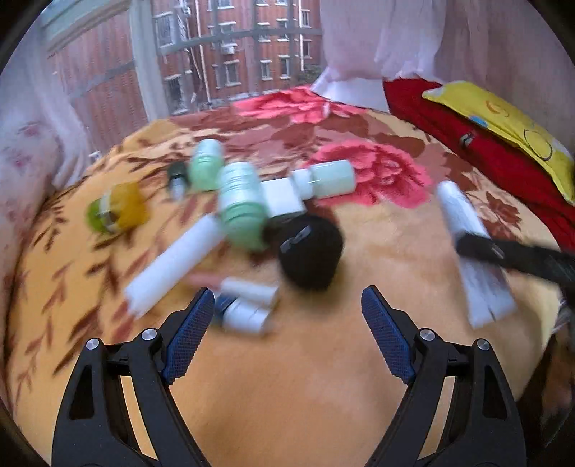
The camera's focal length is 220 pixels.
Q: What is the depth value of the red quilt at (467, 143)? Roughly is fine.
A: Somewhere near 31 centimeters.
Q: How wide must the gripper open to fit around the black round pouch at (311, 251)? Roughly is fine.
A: I'd estimate 5 centimeters.
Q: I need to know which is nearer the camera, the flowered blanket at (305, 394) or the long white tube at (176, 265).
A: The flowered blanket, by the look of it.
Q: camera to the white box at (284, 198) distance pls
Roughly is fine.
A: Maybe 23 centimeters.
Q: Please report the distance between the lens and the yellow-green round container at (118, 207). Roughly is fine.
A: I'd estimate 20 centimeters.
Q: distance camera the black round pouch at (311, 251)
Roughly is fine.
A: About 16 centimeters from the camera.
